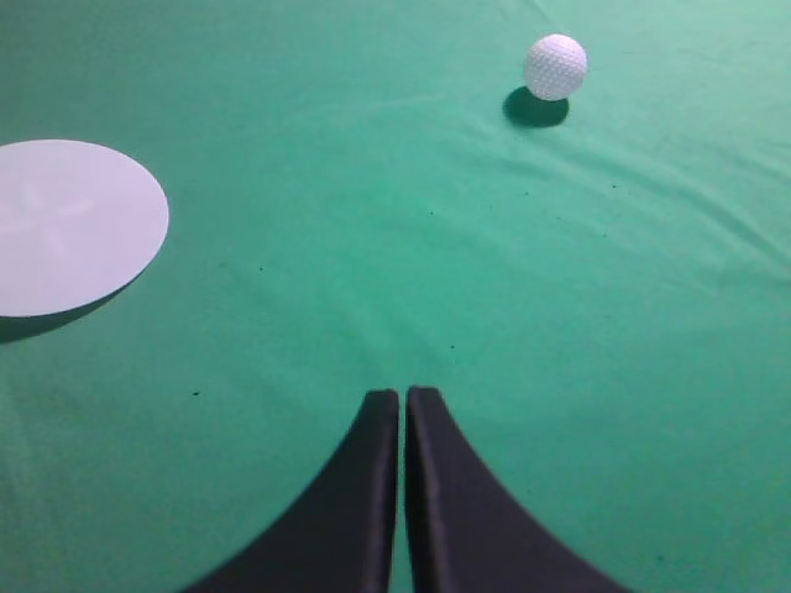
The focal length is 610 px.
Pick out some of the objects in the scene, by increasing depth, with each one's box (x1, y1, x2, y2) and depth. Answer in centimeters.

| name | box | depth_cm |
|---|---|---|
| white plate | [0, 140, 169, 318] | 31.5 |
| white golf ball | [524, 35, 587, 101] | 37.7 |

